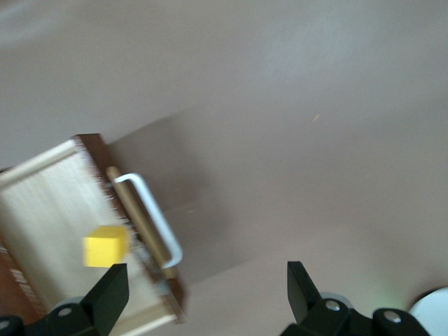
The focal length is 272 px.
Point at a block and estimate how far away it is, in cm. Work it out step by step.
Pixel: (106, 246)
Edge pixels: (83, 247), (129, 247)
Apparent size = 129 - 83 = 46 px
True size ≈ 7.0 cm
Depth = focal length · true size / apparent size = 272 · 7.0 / 46 = 41.4 cm
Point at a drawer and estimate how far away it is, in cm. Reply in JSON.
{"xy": [41, 210], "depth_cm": 45.6}
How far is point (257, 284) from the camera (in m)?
0.600
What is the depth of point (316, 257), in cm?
58.5
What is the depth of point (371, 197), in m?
0.555
